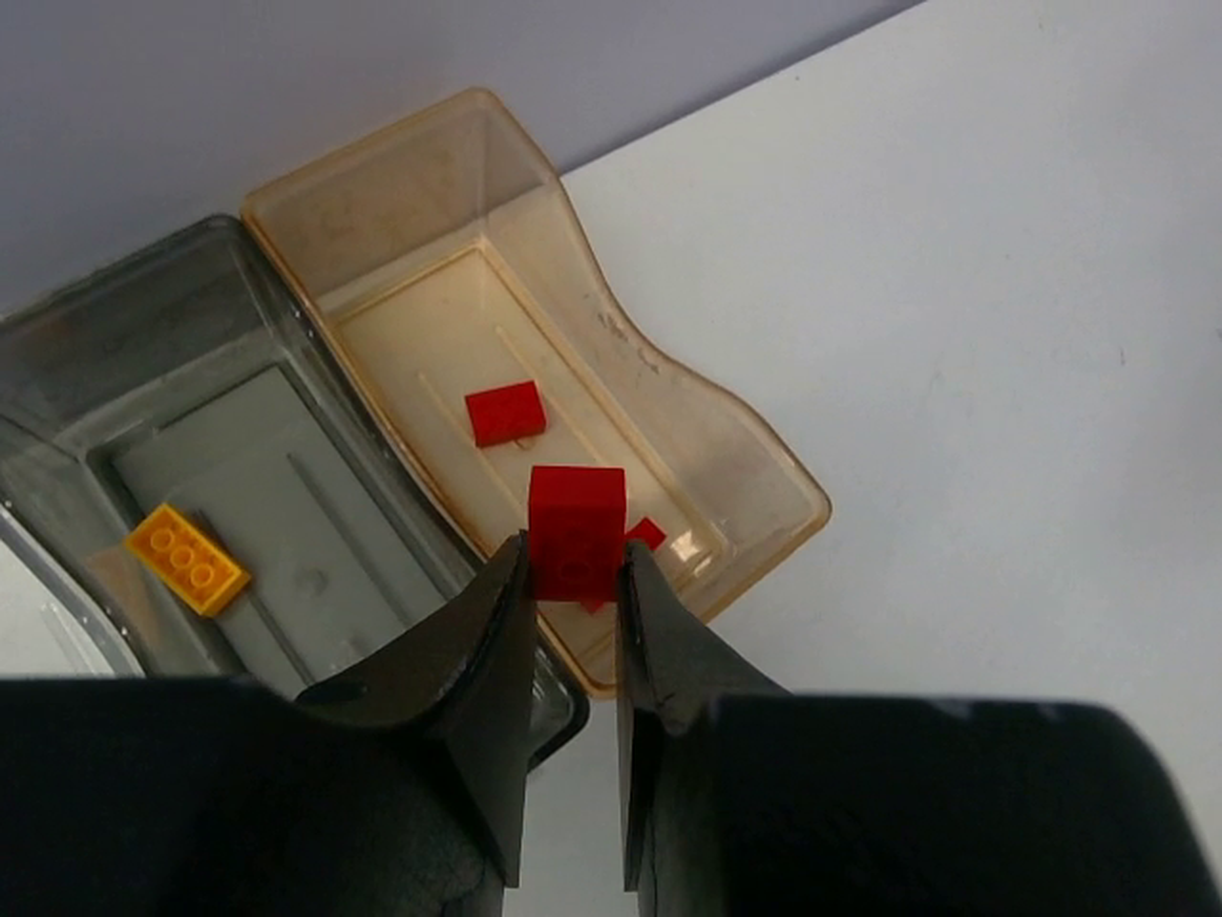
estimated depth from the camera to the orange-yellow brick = 21.5 centimetres.
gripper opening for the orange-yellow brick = 1.7 centimetres.
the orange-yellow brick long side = 3.5 centimetres.
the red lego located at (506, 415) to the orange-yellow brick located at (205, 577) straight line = 10.1 centimetres.
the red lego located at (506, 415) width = 2.4 centimetres.
